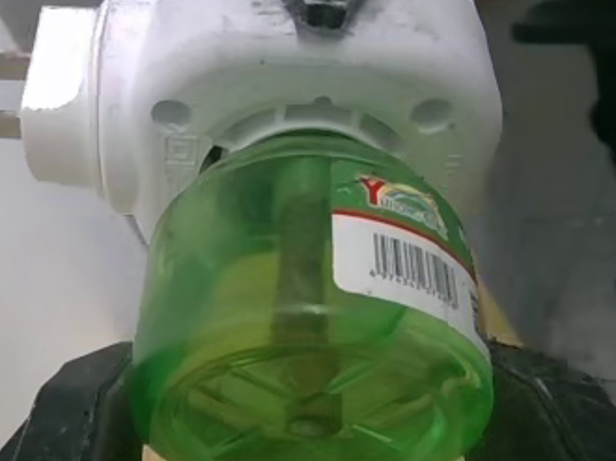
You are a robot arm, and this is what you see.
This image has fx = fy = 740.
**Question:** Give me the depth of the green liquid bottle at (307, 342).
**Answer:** 0.072 m

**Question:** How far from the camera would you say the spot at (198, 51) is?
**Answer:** 0.095 m

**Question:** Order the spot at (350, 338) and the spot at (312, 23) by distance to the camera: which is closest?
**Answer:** the spot at (350, 338)

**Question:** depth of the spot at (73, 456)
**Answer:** 0.066 m

